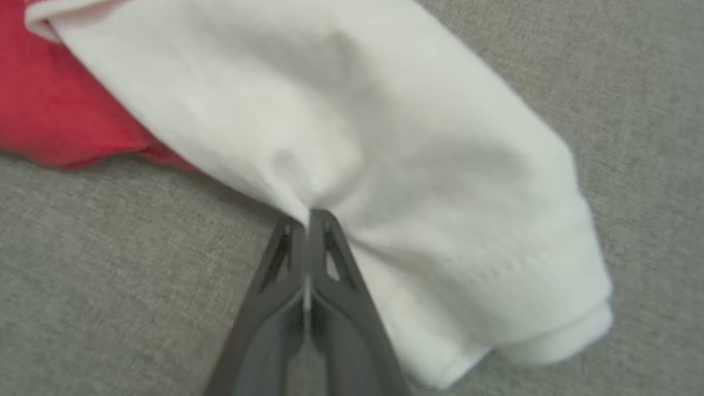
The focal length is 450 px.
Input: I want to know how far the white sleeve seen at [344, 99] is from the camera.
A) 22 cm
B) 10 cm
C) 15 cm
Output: B)
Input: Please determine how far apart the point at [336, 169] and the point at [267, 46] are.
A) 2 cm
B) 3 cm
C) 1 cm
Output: B)
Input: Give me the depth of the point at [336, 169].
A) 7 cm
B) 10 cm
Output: B)
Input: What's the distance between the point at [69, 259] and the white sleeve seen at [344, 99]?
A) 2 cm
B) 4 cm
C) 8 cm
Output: C)
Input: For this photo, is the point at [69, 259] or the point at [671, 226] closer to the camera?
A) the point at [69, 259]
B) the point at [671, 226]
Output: A)
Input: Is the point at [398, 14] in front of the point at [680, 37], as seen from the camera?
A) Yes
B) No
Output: A)
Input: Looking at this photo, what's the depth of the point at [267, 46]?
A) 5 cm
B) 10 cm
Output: B)
